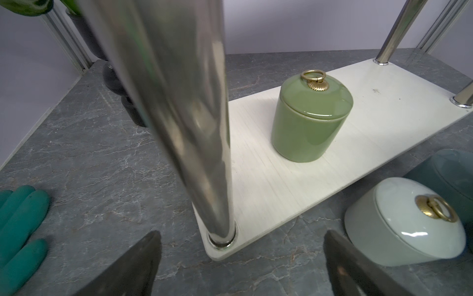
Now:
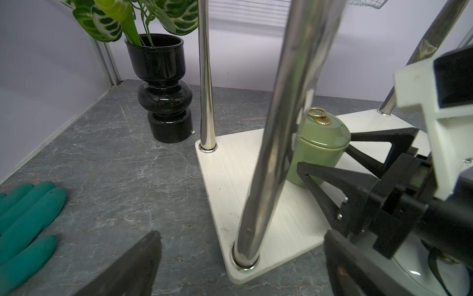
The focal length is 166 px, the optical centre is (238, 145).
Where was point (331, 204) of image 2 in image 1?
moved
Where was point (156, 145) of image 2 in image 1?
[137, 131]
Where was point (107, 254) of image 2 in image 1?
[100, 249]
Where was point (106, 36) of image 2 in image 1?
[30, 8]
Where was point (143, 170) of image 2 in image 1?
[127, 159]
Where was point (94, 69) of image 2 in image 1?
[56, 52]
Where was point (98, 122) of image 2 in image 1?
[73, 113]
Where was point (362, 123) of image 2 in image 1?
[356, 77]
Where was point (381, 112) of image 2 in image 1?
[378, 61]
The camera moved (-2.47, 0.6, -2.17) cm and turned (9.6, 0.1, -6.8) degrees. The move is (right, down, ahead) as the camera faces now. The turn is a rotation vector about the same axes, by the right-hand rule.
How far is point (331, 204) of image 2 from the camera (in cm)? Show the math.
Same point in image 1: it moved, so can't triangulate
Estimated depth ≈ 15.1 cm
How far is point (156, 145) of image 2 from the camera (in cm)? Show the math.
Same point in image 1: (137, 131)
Lens distortion: small
Corrected for the turn = (137, 131) rotated by (-9.6, -0.1, 6.8) degrees = (138, 147)
Parallax in x = 138 - 156 = -18 px
Pixels from centre = 138 - 238 = -100 px
Depth = (focal length · move right - pixels from centre · move ahead) / parallax = (166 · (-2.47) - (-100) · (-2.17)) / (-18) = (-410.02 - 217) / (-18) = -627.02 / (-18) = 34.8 cm
